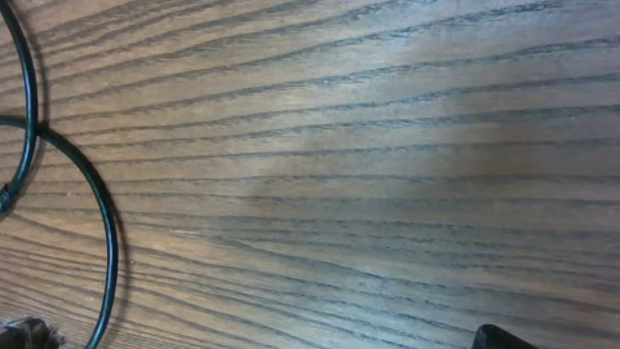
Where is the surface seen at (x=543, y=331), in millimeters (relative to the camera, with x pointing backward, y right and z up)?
(-142, 76, -52)

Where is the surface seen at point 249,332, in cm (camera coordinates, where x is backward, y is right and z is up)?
(-17.8, -2.6, -6.9)

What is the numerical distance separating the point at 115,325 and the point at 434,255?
0.524 feet

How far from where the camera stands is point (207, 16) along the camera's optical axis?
0.512 ft

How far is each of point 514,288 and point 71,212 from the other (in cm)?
19.3

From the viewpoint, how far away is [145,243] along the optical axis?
186mm

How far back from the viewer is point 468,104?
0.136m

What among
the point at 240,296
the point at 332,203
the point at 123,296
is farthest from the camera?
the point at 123,296

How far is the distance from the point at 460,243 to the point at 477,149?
3.2 centimetres

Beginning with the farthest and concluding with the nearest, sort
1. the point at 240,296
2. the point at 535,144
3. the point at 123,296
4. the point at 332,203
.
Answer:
the point at 123,296
the point at 240,296
the point at 332,203
the point at 535,144

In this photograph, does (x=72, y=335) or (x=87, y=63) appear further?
(x=72, y=335)

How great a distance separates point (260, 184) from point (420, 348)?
8.5 centimetres

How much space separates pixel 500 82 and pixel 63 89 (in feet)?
0.583

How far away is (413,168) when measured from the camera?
0.145 meters

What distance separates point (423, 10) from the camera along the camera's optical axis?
0.442 feet

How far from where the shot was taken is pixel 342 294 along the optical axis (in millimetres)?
161

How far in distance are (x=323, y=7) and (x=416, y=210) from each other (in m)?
0.075

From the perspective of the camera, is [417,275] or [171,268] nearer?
[417,275]

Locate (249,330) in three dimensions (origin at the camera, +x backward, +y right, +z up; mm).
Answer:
(-178, -26, -68)

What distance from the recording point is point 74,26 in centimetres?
17.5

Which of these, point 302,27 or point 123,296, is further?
point 123,296

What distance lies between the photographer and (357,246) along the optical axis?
156 millimetres

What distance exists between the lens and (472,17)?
0.131m
